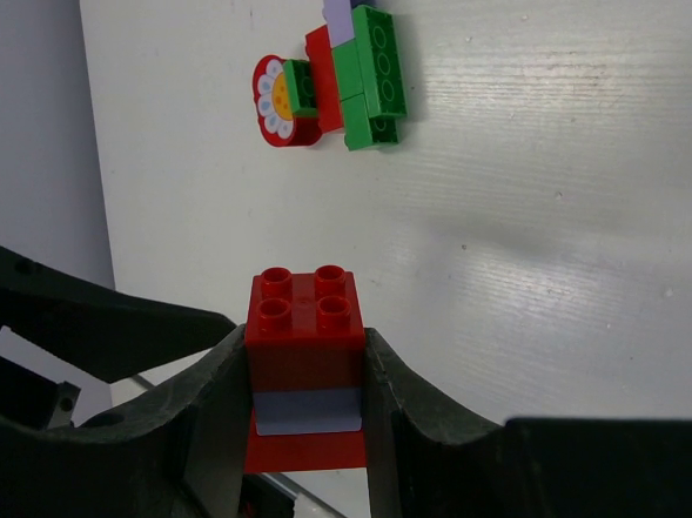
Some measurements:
<question>For a time-of-flight sensor at the lens, would the purple lego at (x=337, y=35) or the red lego at (x=304, y=331) return its echo earlier? Answer the red lego at (x=304, y=331) or the purple lego at (x=337, y=35).</question>
<answer>the red lego</answer>
<question>Using the usual image convention with the origin at the top-left corner, which has a greater row index: the red lego at (x=304, y=331) or the purple lego at (x=337, y=35)?</question>
<answer>the red lego</answer>
